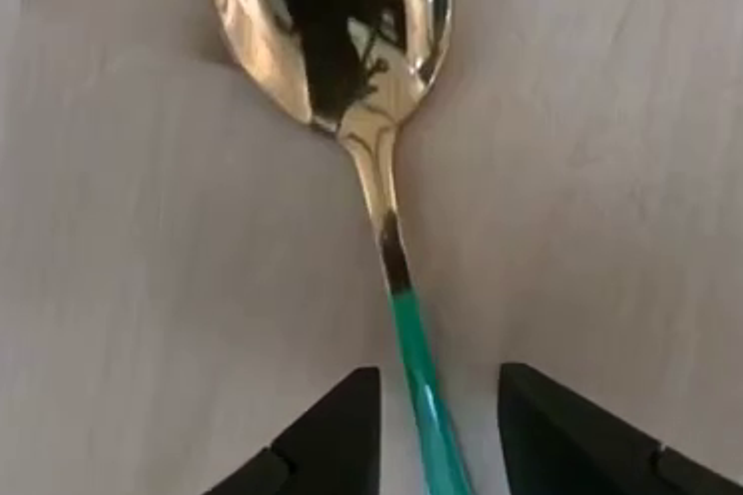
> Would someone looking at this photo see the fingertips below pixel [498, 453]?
no
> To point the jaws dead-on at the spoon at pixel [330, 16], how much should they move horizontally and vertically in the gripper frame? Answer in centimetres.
left by 1.7 centimetres and up by 5.8 centimetres
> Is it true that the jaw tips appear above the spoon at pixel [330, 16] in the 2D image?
no
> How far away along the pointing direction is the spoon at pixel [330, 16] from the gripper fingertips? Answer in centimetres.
0.8 centimetres
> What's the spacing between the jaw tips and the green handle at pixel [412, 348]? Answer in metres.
0.008 metres
